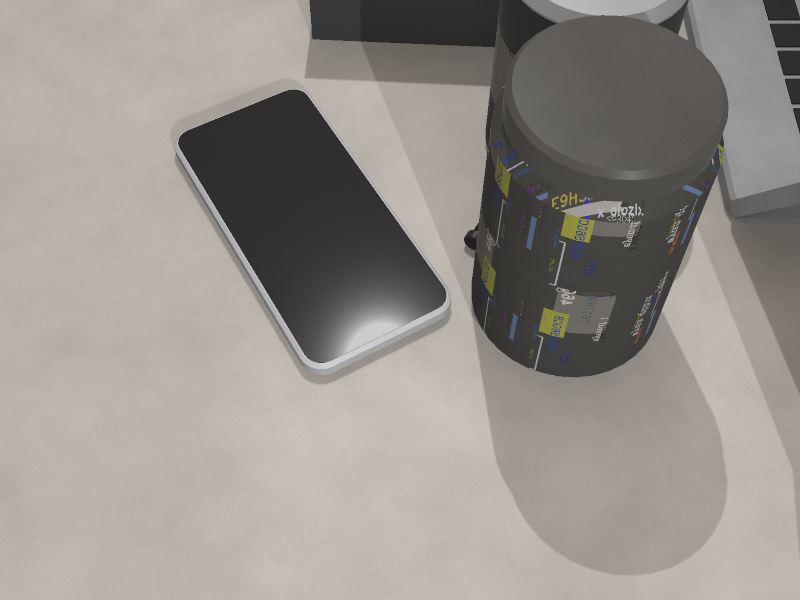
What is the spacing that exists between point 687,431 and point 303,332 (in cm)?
16.1

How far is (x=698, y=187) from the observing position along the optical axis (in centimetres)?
35.2

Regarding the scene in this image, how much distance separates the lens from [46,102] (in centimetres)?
52.1

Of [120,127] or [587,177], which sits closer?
[587,177]

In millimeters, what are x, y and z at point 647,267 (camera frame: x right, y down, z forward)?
(87, -11, 374)

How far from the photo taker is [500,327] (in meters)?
0.43

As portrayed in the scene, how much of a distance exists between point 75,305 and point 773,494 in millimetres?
297

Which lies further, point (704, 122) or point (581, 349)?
point (581, 349)

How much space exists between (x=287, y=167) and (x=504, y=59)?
0.11 meters

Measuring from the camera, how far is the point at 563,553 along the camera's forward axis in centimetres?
40.1

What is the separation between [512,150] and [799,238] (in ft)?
0.62

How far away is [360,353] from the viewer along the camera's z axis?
44.0cm

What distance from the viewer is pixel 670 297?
463 millimetres

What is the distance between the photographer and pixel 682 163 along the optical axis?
335mm

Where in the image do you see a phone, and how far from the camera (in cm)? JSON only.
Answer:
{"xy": [312, 231], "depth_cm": 47.0}

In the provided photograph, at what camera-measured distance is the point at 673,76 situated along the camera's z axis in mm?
355

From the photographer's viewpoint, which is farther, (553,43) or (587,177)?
(553,43)

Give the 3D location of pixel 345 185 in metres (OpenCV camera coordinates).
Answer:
(-0.025, -0.052, 0.484)
